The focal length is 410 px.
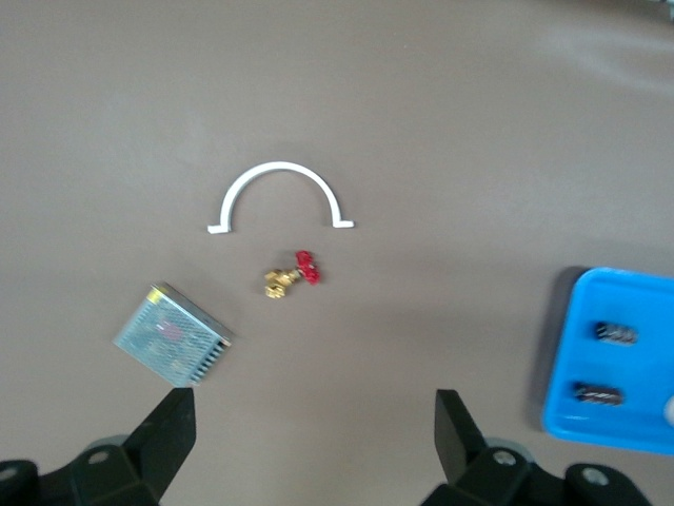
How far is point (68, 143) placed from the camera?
22.09 inches

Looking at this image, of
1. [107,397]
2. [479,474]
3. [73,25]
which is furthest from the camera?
[107,397]

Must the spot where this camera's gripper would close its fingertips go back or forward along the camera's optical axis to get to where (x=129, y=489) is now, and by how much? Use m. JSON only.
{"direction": "back", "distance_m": 0.079}

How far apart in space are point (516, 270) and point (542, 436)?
27.1cm

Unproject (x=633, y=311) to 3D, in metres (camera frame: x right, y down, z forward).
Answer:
(0.449, 0.083, 0.619)

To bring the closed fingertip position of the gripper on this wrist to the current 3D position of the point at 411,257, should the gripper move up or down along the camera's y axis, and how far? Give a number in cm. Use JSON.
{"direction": "up", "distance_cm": 6.2}

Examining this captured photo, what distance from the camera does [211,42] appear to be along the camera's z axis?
553 millimetres

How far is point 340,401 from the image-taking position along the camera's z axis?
0.62 metres

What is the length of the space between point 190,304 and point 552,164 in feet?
1.84

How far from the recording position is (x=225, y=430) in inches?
24.34

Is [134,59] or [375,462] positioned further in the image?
[375,462]

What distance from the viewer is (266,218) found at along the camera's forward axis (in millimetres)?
583

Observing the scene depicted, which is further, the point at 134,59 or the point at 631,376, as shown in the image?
the point at 631,376

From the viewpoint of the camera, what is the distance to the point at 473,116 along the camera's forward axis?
578 mm

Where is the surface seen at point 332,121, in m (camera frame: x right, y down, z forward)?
(-0.011, -0.190, 0.571)

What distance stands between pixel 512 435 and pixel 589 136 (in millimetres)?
467

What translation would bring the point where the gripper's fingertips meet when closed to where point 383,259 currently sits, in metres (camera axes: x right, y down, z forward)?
(0.074, -0.059, 0.432)

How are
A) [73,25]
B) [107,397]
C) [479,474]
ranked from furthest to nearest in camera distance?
[107,397] > [73,25] > [479,474]

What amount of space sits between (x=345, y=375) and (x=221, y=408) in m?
0.19

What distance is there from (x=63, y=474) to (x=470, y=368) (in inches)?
23.33

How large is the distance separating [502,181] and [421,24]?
0.25 metres

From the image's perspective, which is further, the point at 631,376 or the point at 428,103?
the point at 631,376

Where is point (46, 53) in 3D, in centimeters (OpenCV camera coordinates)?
(-39.6, -27.5, 54.7)

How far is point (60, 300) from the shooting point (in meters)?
0.59

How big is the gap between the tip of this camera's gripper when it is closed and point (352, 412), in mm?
490

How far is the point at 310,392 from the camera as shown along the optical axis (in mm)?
615

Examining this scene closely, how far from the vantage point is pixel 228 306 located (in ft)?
1.95
